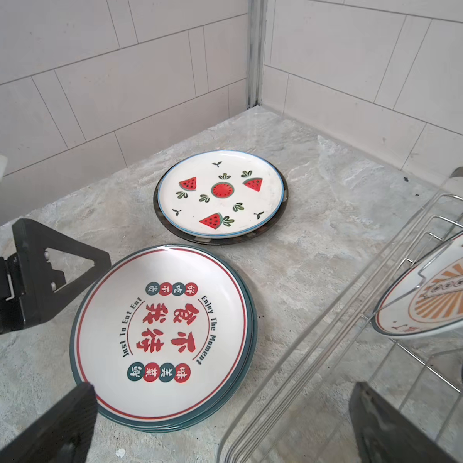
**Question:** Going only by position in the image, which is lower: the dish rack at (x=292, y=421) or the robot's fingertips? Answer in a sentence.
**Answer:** The dish rack at (x=292, y=421) is lower in the image.

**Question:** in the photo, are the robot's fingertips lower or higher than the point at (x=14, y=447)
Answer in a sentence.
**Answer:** In the photo, the robot's fingertips appear higher than the point at (x=14, y=447).

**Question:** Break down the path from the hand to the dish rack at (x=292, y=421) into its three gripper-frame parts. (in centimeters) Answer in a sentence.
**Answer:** Move the gripper 7.9 cm to the right, 17.1 cm down and 9.6 cm forward.

